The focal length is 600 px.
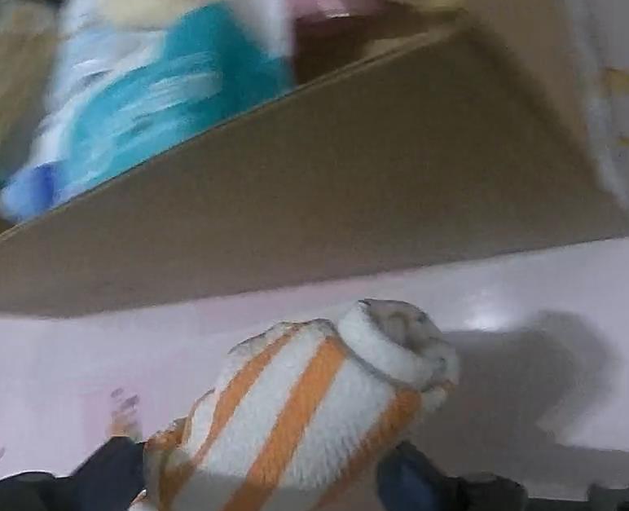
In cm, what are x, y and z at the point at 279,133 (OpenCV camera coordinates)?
(-0.5, -1.9, 9.3)

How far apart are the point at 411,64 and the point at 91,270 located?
14.5 cm

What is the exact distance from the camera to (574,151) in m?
0.102

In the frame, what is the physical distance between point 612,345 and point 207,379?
0.158 m

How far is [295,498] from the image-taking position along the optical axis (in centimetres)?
12.2

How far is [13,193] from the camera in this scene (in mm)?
260

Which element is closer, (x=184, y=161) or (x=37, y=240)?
(x=184, y=161)

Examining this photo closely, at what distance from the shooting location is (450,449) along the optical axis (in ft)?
0.577

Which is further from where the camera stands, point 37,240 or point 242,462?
point 37,240

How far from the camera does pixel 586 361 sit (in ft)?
0.510

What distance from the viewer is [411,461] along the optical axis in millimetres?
116

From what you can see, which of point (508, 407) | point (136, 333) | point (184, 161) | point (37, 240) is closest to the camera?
point (184, 161)

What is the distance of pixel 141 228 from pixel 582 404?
12.5 cm

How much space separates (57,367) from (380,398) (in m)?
0.265

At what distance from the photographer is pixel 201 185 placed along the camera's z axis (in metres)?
0.114

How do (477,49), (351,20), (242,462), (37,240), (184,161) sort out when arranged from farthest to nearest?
(351,20), (37,240), (242,462), (184,161), (477,49)

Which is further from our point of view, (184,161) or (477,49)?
(184,161)

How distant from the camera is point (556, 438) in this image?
15.6cm

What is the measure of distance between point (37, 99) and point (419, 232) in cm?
24.8

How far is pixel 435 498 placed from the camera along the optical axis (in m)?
0.097

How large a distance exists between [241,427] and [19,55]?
275 mm

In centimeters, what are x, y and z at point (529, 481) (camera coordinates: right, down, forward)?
(6.2, 6.3, 15.9)

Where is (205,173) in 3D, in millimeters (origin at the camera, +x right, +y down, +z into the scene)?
(-19, -15, 108)
